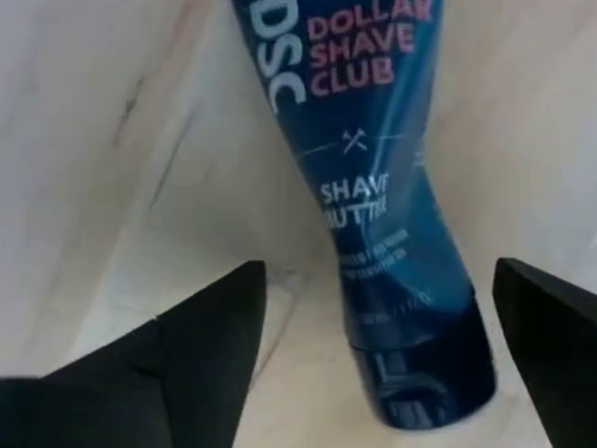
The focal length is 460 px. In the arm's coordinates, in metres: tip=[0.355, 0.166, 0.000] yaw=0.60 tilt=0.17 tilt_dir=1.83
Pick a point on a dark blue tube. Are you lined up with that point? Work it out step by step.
Dark blue tube: at (338, 16)
Going straight down, the gripper lands at: (391, 285)
Offset right in the image ≈ -0.013 m
Offset up in the image ≈ 0.057 m
Image right, in the arm's axes = (cos(yaw), sin(yaw)) = (cos(0.60), sin(0.60)) = (0.825, 0.565)
Image up, in the arm's axes = (-sin(yaw), cos(yaw)) = (-0.565, 0.825)
Move = offset right * image right + offset up * image up = -0.013 * (0.825, 0.565) + 0.057 * (-0.565, 0.825) = (-0.043, 0.040) m
Target = tip + move = (0.355, 0.166) + (-0.043, 0.040) = (0.312, 0.206) m
Distance to move = sqrt((-0.043)^2 + 0.040^2) = 0.059 m
Lined up (within 0.02 m)? 0.059 >= 0.02, so no
